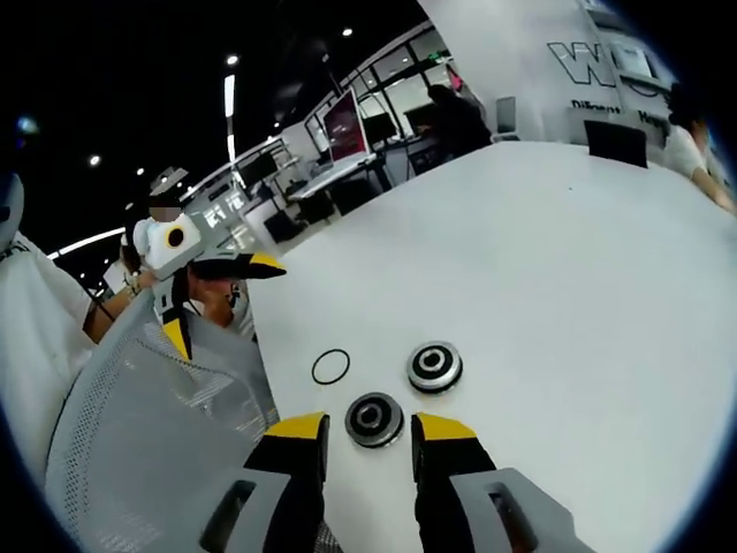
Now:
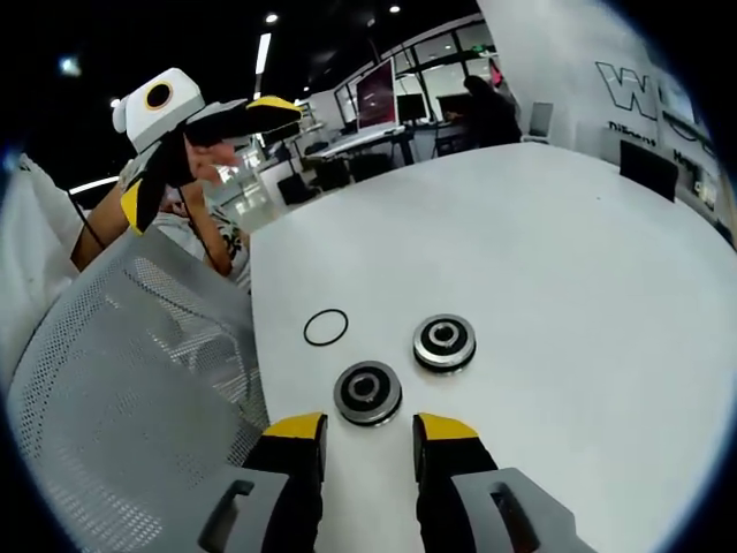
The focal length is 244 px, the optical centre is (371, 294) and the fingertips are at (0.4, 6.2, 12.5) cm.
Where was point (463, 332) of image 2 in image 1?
[448, 355]
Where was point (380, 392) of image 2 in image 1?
[383, 418]
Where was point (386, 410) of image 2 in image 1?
[390, 432]
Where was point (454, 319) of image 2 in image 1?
[439, 345]
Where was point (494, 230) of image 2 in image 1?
[473, 247]
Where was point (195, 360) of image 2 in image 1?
[211, 406]
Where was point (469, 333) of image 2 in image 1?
[454, 355]
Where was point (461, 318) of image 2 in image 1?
[445, 342]
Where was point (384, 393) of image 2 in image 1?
[386, 418]
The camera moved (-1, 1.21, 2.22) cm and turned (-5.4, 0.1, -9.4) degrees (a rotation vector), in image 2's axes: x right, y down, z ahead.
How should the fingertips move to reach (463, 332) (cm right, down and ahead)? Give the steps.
Same point in image 1: (448, 355)
Lens distortion: small
Without the rotation = (448, 355) rotated by (5.4, -0.1, 9.4) degrees = (437, 343)
Parallax in x = 437 - 463 = -26 px
Pixels from centre = 437 - 371 = 66 px
Depth = (focal length * move right - pixels from centre * move ahead) / parallax = (244 * (-1) - 66 * 2.22) / (-26) = (-244 - 146.52) / (-26) = -390.52 / (-26) = 15.0 cm
Right of the camera: about 6.0 cm
Down from the camera: about 2.5 cm
Offset = (right, down, depth) - fingertips = (6.0, 2.5, 15.0) - (0.4, 6.2, 12.5) = (5.6, -3.7, 2.5) cm
Between the fingers? no
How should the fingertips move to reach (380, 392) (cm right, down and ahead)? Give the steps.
Same point in image 1: (383, 418)
Lens distortion: small
Without the rotation = (383, 418) rotated by (5.4, -0.1, 9.4) degrees = (364, 391)
Parallax in x = 364 - 380 = -16 px
Pixels from centre = 364 - 371 = -7 px
Depth = (focal length * move right - pixels from centre * move ahead) / parallax = (244 * (-1) - (-7) * 2.22) / (-16) = (-244 - (-15.54)) / (-16) = -228.46 / (-16) = 14.3 cm
Right of the camera: about 0.6 cm
Down from the camera: about 6.0 cm
Offset = (right, down, depth) - fingertips = (0.6, 6.0, 14.3) - (0.4, 6.2, 12.5) = (0.2, -0.2, 1.8) cm
Between the fingers? no
